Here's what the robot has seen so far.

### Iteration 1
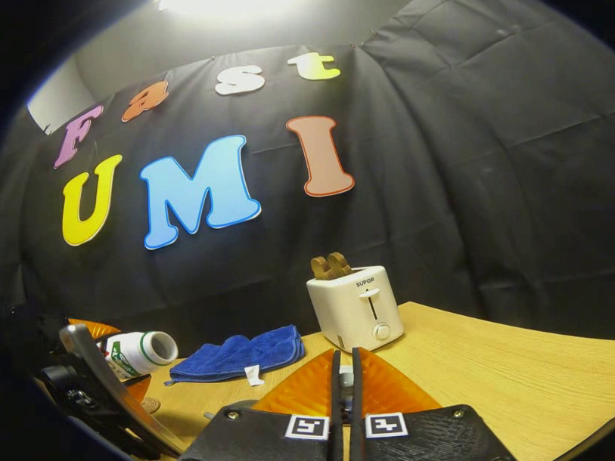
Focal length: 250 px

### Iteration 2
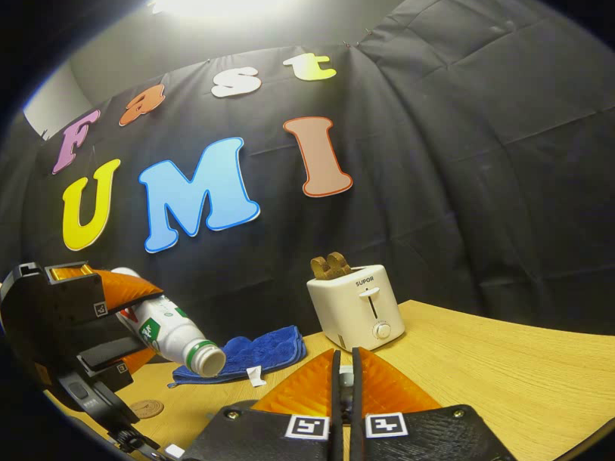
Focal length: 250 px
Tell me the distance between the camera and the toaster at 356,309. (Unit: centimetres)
The picture puts the toaster at 356,309 at a depth of 40.0cm.

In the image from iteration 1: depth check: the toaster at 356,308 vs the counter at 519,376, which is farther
From the camera's viewpoint, the farther of the toaster at 356,308 and the counter at 519,376 is the toaster.

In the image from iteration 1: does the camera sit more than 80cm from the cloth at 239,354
no

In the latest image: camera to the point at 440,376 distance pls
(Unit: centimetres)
The point at 440,376 sits 22.4cm from the camera.

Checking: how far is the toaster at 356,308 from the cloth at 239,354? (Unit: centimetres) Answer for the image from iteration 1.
The segment joining the toaster at 356,308 and the cloth at 239,354 has a length of 28.2cm.

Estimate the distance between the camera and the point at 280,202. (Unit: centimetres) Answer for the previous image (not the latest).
From the look of it, the point at 280,202 is 70.3cm from the camera.

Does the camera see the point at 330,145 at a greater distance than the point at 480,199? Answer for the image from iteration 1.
yes

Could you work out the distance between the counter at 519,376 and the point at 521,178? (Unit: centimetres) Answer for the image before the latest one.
The 3D distance between the counter at 519,376 and the point at 521,178 comes to 45.0cm.

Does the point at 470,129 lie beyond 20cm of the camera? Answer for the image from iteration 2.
yes

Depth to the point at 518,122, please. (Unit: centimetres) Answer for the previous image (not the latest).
The range from the camera to the point at 518,122 is 32.2cm.

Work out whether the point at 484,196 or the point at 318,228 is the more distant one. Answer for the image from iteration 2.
Out of the point at 484,196 and the point at 318,228, the one further from the camera is the point at 318,228.

